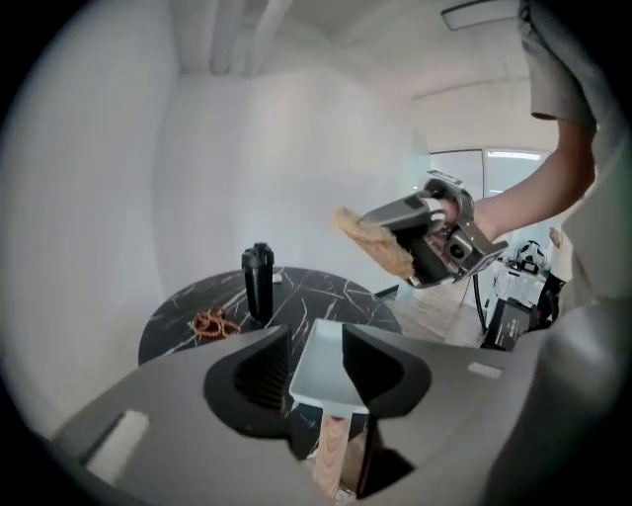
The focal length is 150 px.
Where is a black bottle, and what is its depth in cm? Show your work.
Location: (257, 281)
Opposite edges: (245, 284), (273, 284)
Size in pixels = 273 - 245 = 28 px
Real size ~ 7.5 cm
Distance from the camera = focal length * real size / size in pixels = 150 * 7.5 / 28 = 40.2 cm
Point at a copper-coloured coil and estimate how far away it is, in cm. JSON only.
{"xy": [213, 322], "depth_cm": 34.4}
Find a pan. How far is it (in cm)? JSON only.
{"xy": [322, 373], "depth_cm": 24.5}
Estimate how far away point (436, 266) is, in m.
0.145
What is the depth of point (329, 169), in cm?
108.4
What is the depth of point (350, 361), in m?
0.082
